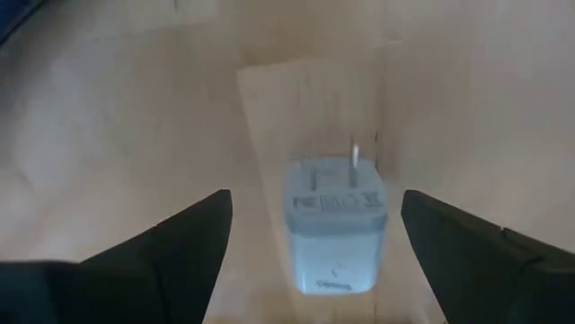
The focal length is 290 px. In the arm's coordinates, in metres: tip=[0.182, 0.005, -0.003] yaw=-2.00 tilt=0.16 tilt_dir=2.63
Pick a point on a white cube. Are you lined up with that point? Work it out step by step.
White cube: at (334, 236)
Going straight down, the gripper lands at: (315, 210)
Gap right in the picture ≈ 0.006 m
Gap up in the picture ≈ -0.001 m
Picture right, in the arm's axes = (cos(yaw), sin(yaw)) = (cos(-2.00), sin(-2.00)) = (-0.416, -0.909)
Picture up, in the arm's axes = (-sin(yaw), cos(yaw)) = (0.909, -0.416)
Move = gap right × picture right + gap up × picture up = 0.006 × (-0.416, -0.909) + (-0.001) × (0.909, -0.416) = (-0.003, -0.005) m
Target = tip + move = (0.182, 0.005) + (-0.003, -0.005) = (0.179, 0.000) m
Length of the move = √((-0.003)² + (-0.005)²) = 0.006 m
Lined up (within 0.02 m)? 0.006 < 0.02, so yes
